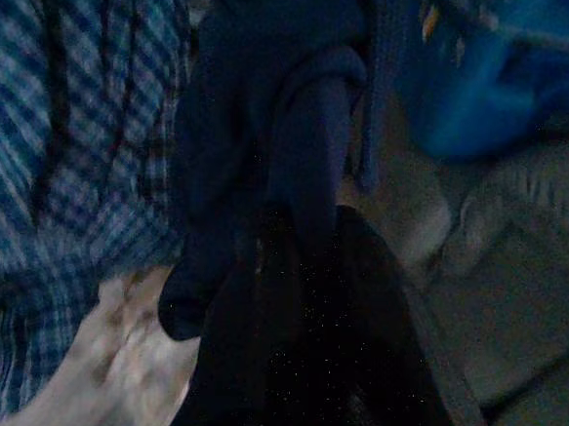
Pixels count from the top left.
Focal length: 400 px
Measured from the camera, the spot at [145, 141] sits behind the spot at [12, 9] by 15.7 centimetres.
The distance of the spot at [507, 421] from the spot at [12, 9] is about 63.8 centimetres.
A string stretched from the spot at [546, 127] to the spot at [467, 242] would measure 17.4 centimetres.
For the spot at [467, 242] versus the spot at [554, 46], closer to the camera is the spot at [554, 46].
